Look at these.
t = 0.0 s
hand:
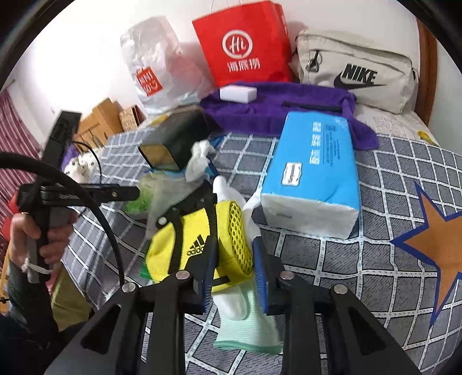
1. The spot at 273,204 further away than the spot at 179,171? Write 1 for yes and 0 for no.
0
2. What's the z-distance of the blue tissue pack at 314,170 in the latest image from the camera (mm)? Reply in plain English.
144 millimeters.
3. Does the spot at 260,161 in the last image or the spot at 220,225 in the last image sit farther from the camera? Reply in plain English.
It would be the spot at 260,161 in the last image.
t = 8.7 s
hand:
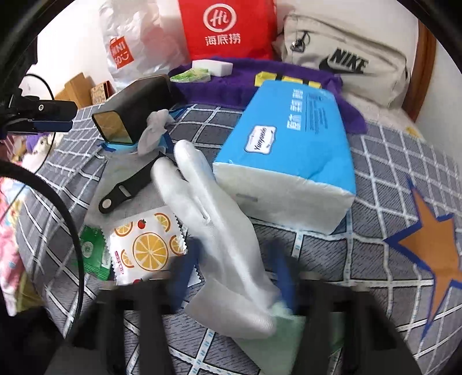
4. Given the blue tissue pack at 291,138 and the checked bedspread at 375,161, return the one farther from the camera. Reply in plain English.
The checked bedspread, I'd say.
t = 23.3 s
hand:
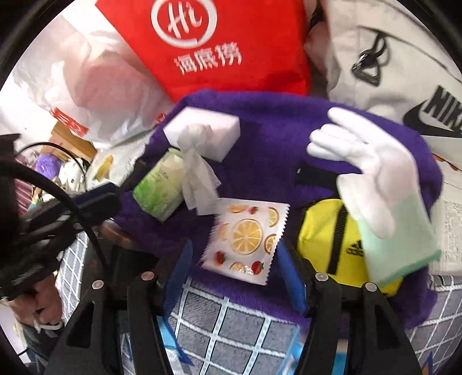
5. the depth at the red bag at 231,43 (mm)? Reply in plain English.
The depth is 138 millimeters.
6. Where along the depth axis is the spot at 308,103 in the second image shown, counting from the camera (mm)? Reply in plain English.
It's roughly 130 millimeters from the lens.
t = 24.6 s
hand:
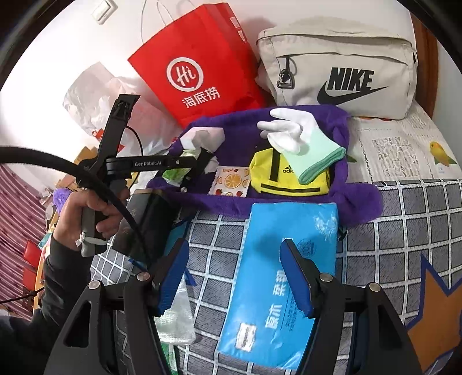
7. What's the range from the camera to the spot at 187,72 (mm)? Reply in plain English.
That's 286 millimeters.
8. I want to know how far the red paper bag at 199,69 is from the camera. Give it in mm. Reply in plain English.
276 millimeters.
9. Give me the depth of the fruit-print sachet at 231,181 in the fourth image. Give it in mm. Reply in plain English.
Around 276 millimeters.
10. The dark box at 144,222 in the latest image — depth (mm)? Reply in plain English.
Somewhere near 244 millimeters.
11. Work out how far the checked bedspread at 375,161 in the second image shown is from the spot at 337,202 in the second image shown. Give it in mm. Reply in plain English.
My estimate is 142 millimeters.
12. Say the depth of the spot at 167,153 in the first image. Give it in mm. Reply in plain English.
259 millimeters.
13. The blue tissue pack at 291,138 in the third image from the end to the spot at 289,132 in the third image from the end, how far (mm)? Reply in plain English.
I'd say 7 millimeters.
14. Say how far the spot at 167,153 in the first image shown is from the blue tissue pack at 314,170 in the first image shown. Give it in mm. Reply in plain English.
Best guess: 214 millimeters.
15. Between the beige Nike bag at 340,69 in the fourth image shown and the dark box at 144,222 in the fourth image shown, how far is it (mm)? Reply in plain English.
It comes to 405 millimeters.
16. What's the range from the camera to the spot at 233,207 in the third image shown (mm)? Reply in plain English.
Its depth is about 167 millimeters.
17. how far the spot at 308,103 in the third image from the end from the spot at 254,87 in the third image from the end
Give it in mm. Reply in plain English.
107 millimeters
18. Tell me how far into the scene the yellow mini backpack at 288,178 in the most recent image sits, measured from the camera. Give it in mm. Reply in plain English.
The yellow mini backpack at 288,178 in the most recent image sits about 227 millimeters away.
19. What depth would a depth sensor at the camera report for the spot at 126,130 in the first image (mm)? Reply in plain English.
That's 844 millimeters.
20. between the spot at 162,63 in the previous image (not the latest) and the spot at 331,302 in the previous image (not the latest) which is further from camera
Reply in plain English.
I'd go with the spot at 162,63 in the previous image (not the latest).
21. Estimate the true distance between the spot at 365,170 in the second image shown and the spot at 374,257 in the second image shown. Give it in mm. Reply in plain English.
That's roughly 102 millimeters.
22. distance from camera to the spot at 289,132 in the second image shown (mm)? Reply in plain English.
Close to 106 millimeters.
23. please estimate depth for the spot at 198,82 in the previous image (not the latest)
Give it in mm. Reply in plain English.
I'd say 210 millimeters.
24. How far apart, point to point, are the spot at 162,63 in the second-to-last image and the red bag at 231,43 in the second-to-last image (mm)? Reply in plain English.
Around 113 millimeters, point to point.
